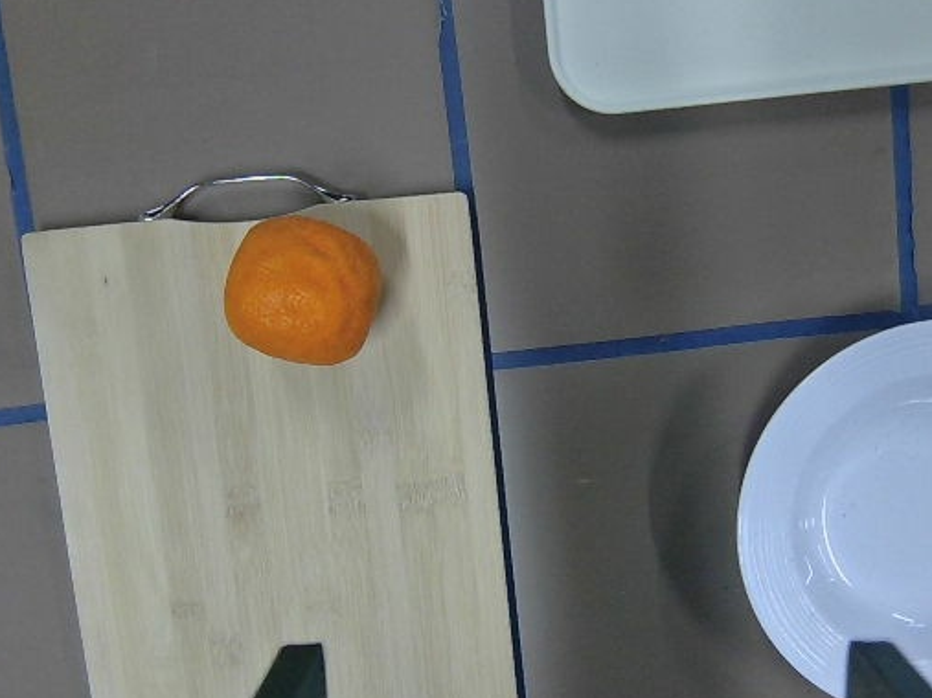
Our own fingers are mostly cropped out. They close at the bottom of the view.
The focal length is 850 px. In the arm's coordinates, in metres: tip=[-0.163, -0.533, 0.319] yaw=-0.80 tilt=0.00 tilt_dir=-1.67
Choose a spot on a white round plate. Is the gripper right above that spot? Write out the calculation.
White round plate: at (927, 507)
Where the gripper would land: (533, 399)
Error right in the picture ≈ 0.222 m
Error up in the picture ≈ -0.065 m
Picture right, in the arm's axes = (cos(yaw), sin(yaw)) = (cos(-0.80), sin(-0.80)) = (0.697, -0.717)
Picture up, in the arm's axes = (-sin(yaw), cos(yaw)) = (0.717, 0.697)
Move = error right × picture right + error up × picture up = 0.222 × (0.697, -0.717) + (-0.065) × (0.717, 0.697) = (0.108, -0.204) m
New position = tip + move = (-0.163, -0.533) + (0.108, -0.204) = (-0.055, -0.737) m
Length of the move = √(0.108² + (-0.204)²) = 0.231 m
Lined up (within 0.02 m)? 0.231 ≥ 0.02, so no
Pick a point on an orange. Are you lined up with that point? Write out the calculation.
Orange: at (300, 291)
Where the gripper would land: (533, 399)
Error right in the picture ≈ -0.110 m
Error up in the picture ≈ 0.065 m
Picture right, in the arm's axes = (cos(yaw), sin(yaw)) = (cos(-0.80), sin(-0.80)) = (0.697, -0.717)
Picture up, in the arm's axes = (-sin(yaw), cos(yaw)) = (0.717, 0.697)
Move = error right × picture right + error up × picture up = -0.110 × (0.697, -0.717) + 0.065 × (0.717, 0.697) = (-0.030, 0.124) m
New position = tip + move = (-0.163, -0.533) + (-0.030, 0.124) = (-0.193, -0.409) m
Length of the move = √((-0.030)² + 0.124²) = 0.128 m
Lined up (within 0.02 m)? 0.128 ≥ 0.02, so no
